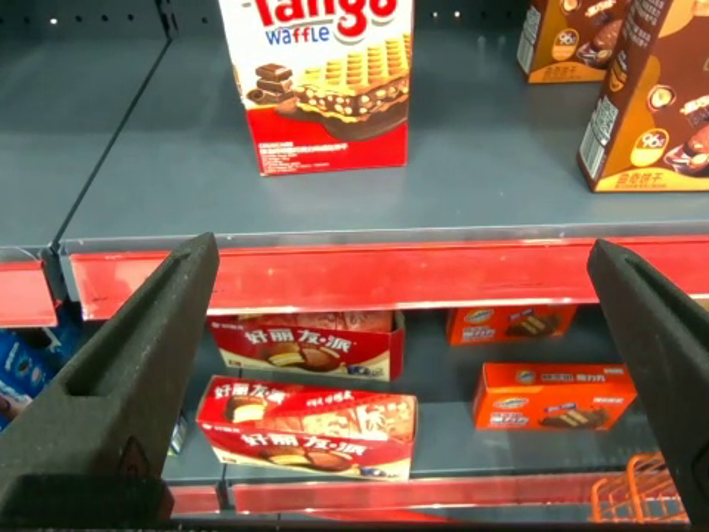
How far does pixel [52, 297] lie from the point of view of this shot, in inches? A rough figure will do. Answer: 11 inches
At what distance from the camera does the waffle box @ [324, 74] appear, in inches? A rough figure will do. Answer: 10 inches
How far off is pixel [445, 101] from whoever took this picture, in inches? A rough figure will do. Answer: 15 inches
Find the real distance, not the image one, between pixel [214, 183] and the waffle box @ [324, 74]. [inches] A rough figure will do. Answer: 4 inches
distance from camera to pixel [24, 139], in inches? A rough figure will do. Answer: 14 inches
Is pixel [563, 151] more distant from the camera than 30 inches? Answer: No
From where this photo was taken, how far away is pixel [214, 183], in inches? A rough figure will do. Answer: 12 inches
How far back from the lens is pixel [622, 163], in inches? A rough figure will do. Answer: 11 inches
